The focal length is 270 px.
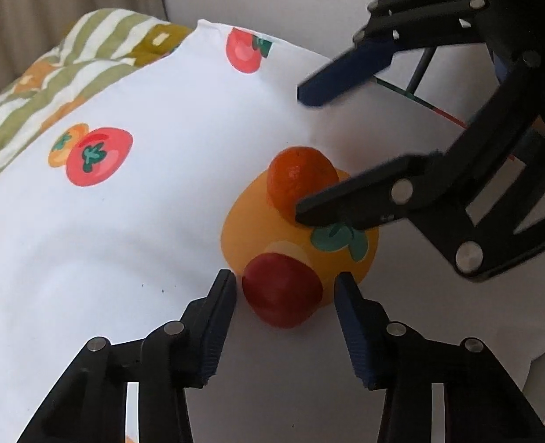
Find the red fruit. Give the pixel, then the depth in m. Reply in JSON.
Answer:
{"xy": [283, 289], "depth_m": 0.103}

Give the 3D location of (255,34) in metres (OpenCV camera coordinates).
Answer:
(-0.016, -0.156, 0.187)

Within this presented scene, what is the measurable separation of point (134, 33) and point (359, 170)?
82.6 centimetres

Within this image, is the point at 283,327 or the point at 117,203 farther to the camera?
the point at 117,203

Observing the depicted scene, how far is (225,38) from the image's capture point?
0.700ft

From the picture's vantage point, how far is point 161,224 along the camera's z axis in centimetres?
14.1

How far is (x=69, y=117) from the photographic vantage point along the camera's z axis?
191mm

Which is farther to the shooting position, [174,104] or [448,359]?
[174,104]

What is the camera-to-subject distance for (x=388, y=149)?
129 mm

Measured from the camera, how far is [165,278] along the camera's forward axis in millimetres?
127

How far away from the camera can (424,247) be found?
5.36 inches

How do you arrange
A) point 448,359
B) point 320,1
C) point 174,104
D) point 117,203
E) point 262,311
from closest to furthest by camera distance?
point 448,359
point 262,311
point 117,203
point 174,104
point 320,1

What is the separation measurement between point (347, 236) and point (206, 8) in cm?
104.3

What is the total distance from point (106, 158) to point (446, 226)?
20.1 centimetres

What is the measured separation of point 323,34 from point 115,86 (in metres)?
0.572

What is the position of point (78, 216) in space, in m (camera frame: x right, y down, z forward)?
(-0.125, -0.001, 0.141)

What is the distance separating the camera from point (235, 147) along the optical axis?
0.169 metres

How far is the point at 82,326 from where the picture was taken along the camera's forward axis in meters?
0.110
